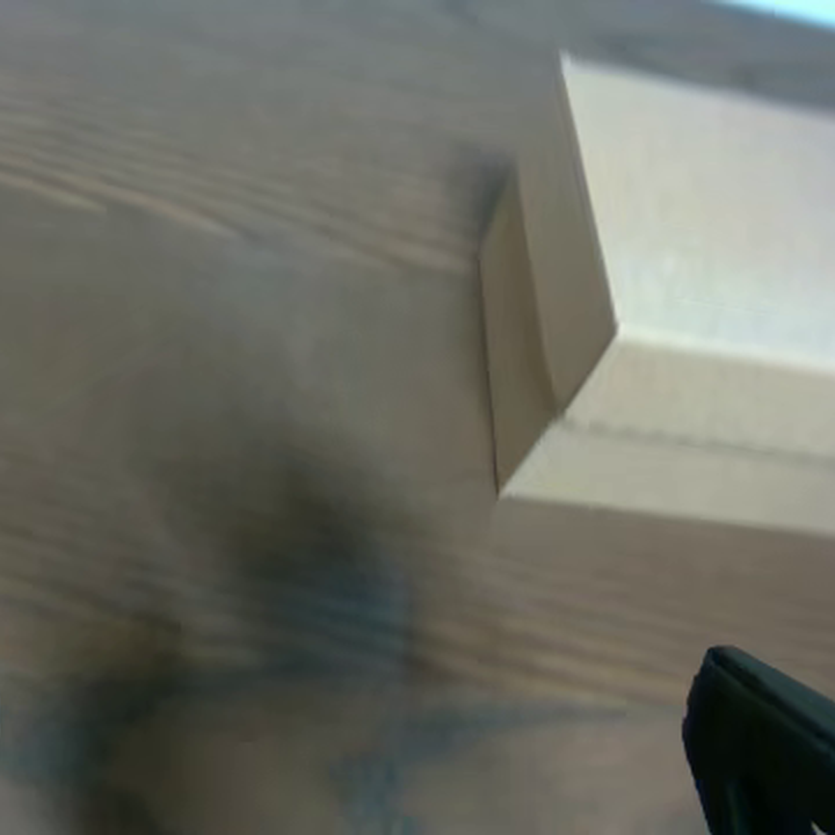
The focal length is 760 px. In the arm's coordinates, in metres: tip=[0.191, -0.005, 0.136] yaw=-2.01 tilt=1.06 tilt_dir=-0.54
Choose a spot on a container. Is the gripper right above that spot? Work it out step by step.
Container: pixel (792, 302)
Spot straight below the gripper: (240, 819)
Error right in the picture ≈ 0.146 m
Error up in the picture ≈ 0.128 m
Picture right, in the arm's axes = (cos(yaw), sin(yaw)) = (cos(-2.01), sin(-2.01)) = (-0.425, -0.905)
Picture up, in the arm's axes = (-sin(yaw), cos(yaw)) = (0.905, -0.425)
Move = error right × picture right + error up × picture up = 0.146 × (-0.425, -0.905) + 0.128 × (0.905, -0.425) = (0.054, -0.187) m
Goal = tip + move = (0.191, -0.005) + (0.054, -0.187) = (0.245, -0.192) m
Length of the move = √(0.054² + (-0.187)²) = 0.195 m
Lined up (within 0.02 m)? 0.195 ≥ 0.02, so no
